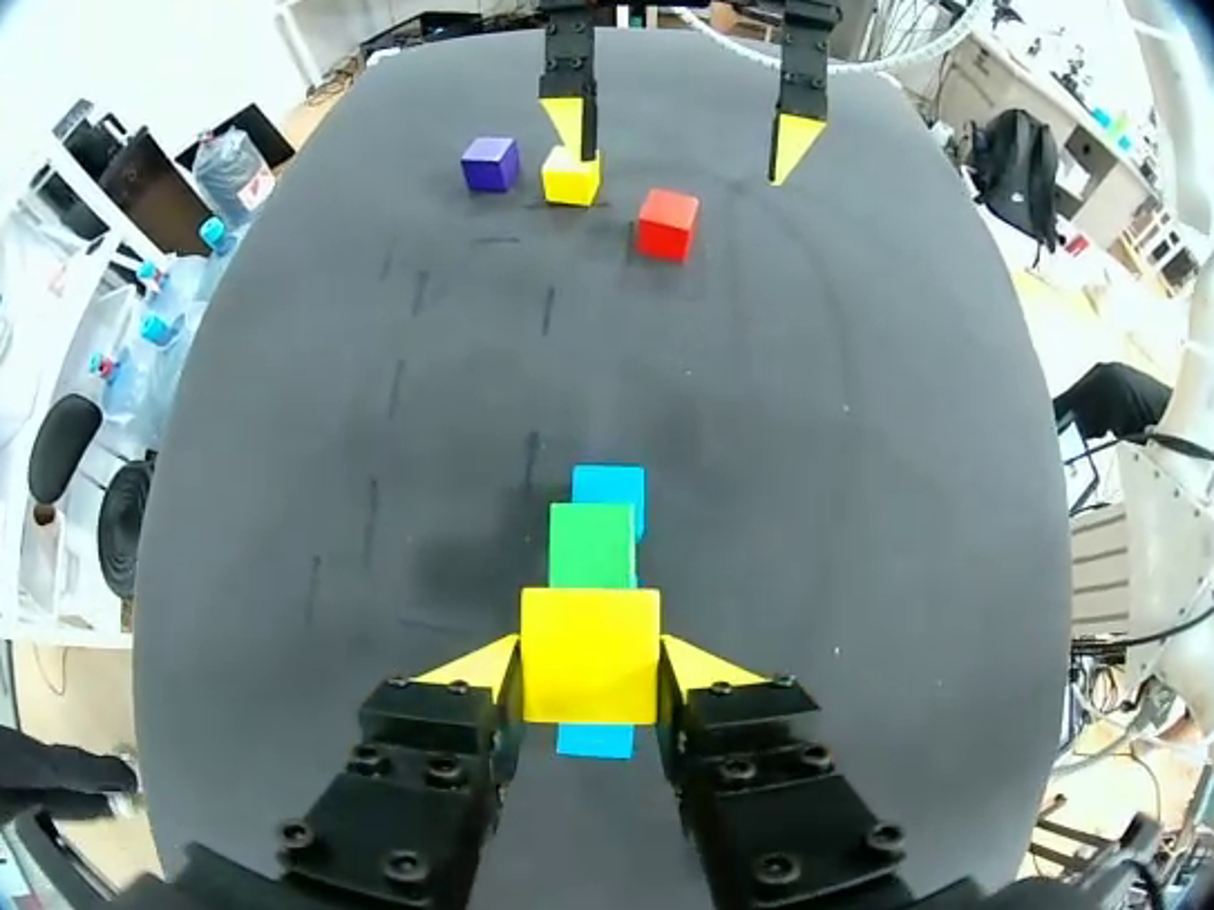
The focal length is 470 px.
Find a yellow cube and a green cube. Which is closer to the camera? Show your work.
Yellow cube: at (595, 627), depth ≈ 10.8 cm
Green cube: at (591, 533), depth ≈ 16.3 cm
Compare the depths: 10.8 < 16.3
Answer: yellow cube
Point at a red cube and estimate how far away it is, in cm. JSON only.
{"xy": [669, 213], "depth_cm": 24.1}
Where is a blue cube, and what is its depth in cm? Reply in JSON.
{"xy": [620, 486], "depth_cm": 19.7}
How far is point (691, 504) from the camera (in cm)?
22.4
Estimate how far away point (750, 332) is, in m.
0.25
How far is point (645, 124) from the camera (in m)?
0.31
